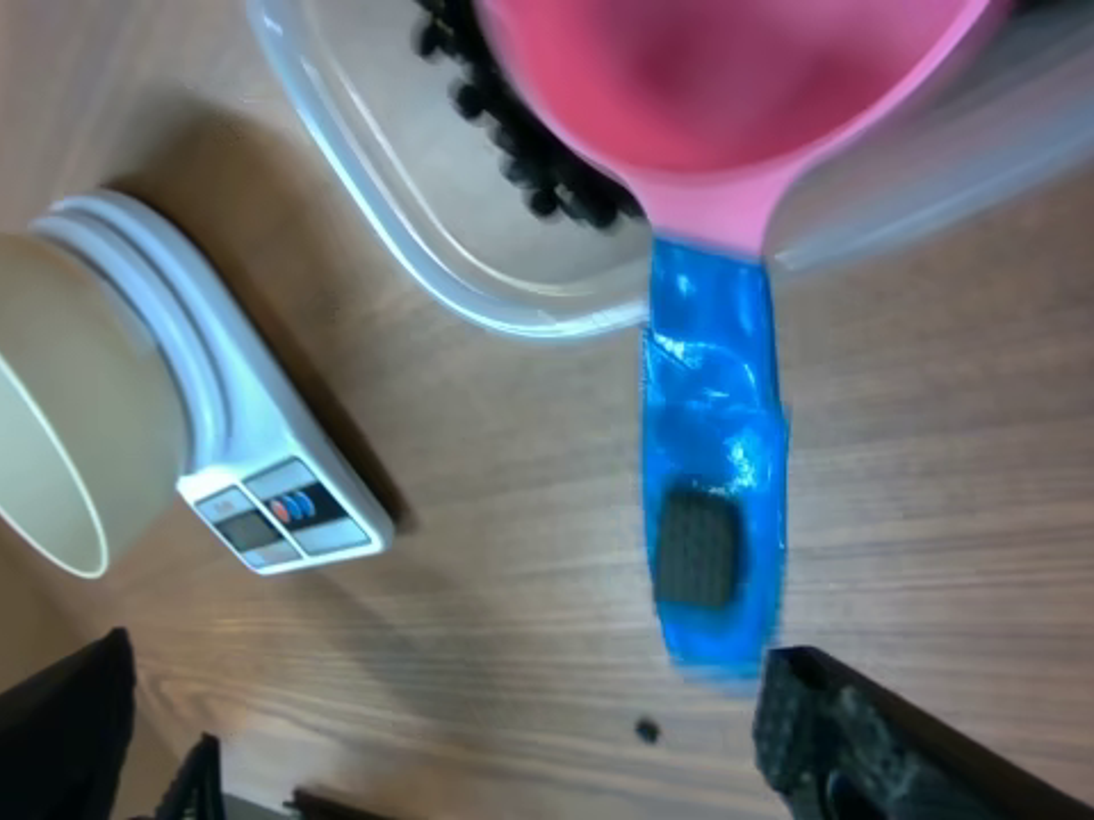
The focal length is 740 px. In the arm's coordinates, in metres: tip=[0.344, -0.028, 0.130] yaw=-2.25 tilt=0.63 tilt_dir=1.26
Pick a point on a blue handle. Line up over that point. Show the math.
Blue handle: at (716, 429)
Spot straight below the gripper: (625, 461)
Error right in the image: about 0.013 m
Error up in the image: about 0.013 m
Image right, in the arm's axes = (cos(yaw), sin(yaw)) = (cos(-2.25), sin(-2.25)) = (-0.628, -0.778)
Image up, in the arm's axes = (-sin(yaw), cos(yaw)) = (0.778, -0.628)
Move = error right * image right + error up * image up = 0.013 * (-0.628, -0.778) + 0.013 * (0.778, -0.628) = (0.002, -0.018) m
Target = tip + move = (0.344, -0.028) + (0.002, -0.018) = (0.346, -0.046) m
Length of the move = sqrt(0.002^2 + (-0.018)^2) = 0.018 m
Lined up before moving (within 0.02 m)? 0.018 < 0.02, so yes
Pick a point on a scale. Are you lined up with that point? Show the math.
Scale: at (270, 486)
Spot straight below the gripper: (625, 461)
Error right in the image: about -0.201 m
Error up in the image: about -0.168 m
Image right, in the arm's axes = (cos(yaw), sin(yaw)) = (cos(-2.25), sin(-2.25)) = (-0.628, -0.778)
Image up, in the arm's axes = (-sin(yaw), cos(yaw)) = (0.778, -0.628)
Move = error right * image right + error up * image up = -0.201 * (-0.628, -0.778) + (-0.168) * (0.778, -0.628) = (-0.004, 0.262) m
Target = tip + move = (0.344, -0.028) + (-0.004, 0.262) = (0.340, 0.234) m
Length of the move = sqrt((-0.004)^2 + 0.262^2) = 0.262 m
Lined up (within 0.02 m)? 0.262 >= 0.02, so no
